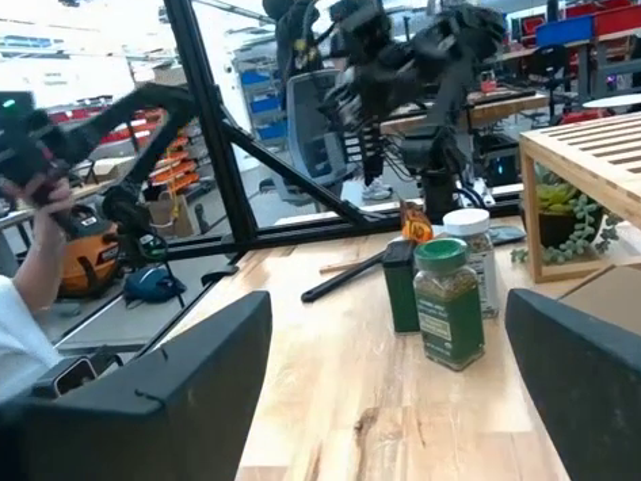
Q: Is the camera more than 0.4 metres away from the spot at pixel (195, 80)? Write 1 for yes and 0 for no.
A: 1
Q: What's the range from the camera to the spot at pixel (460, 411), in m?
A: roughly 0.331 metres
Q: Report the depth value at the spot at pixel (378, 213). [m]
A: roughly 0.792 metres
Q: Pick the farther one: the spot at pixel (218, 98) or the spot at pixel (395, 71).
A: the spot at pixel (218, 98)
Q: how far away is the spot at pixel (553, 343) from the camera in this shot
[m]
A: roughly 0.084 metres
